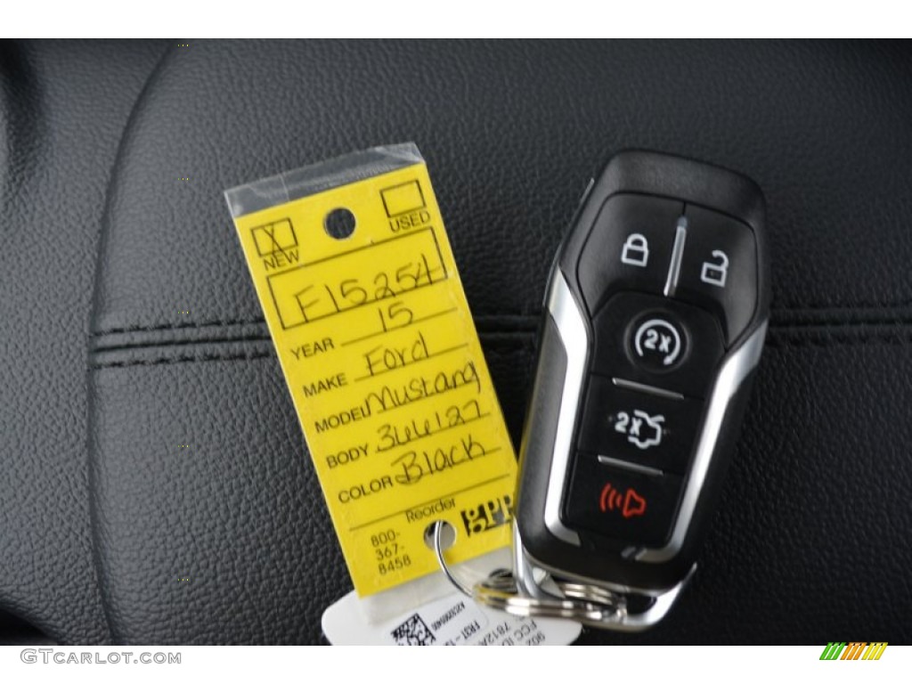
Width-wise, the car key fob at (642, 378) comes in at 3.4 centimetres.
Width-wise, the yellow paper tag at (385, 374) comes in at 3.4 centimetres.
The estimate for the length of the yellow paper tag at (385, 374) is 6.9 centimetres.
Taking its longest dimension, the 2x button at (656, 343) measures about 2.1 centimetres.
The Euclidean distance from the 2x button at (656, 343) to the yellow paper tag at (385, 374) measures 4.9 centimetres.
By real-world size, the winner out of the white barcode label tag at (443, 625) and the car key fob at (642, 378) is the car key fob.
